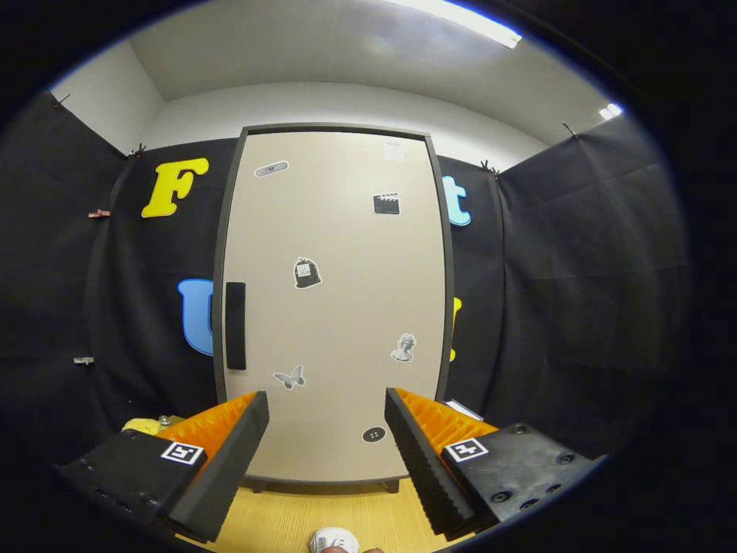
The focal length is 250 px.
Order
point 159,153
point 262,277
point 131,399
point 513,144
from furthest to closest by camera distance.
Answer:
1. point 513,144
2. point 159,153
3. point 131,399
4. point 262,277

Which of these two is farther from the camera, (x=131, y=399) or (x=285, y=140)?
(x=131, y=399)

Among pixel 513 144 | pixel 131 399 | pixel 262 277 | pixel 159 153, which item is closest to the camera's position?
pixel 262 277

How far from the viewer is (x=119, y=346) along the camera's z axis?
54.6cm

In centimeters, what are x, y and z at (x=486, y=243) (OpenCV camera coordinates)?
(53.4, -16.9, 104.0)

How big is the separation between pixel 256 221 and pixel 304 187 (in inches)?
3.96

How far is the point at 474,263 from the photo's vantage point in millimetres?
1017

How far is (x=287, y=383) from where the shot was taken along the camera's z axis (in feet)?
1.100

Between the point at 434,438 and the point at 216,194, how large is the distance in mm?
996

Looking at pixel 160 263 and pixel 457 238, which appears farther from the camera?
pixel 457 238

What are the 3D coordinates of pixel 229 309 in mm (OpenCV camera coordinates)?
(-202, 54, 325)

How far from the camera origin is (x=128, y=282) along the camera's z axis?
0.609 metres

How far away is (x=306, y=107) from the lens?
37.85 inches

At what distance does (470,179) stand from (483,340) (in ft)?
2.727

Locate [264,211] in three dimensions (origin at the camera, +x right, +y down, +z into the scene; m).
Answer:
(-0.160, -0.120, 0.360)

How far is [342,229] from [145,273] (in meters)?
0.803

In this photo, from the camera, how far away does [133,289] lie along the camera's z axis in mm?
616

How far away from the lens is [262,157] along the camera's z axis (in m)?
0.372

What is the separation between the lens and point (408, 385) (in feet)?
1.219

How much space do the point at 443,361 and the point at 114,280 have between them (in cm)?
110.1

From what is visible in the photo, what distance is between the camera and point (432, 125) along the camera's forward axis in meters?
1.109

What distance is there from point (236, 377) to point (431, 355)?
1.024ft

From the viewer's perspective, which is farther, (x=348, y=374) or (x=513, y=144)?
(x=513, y=144)
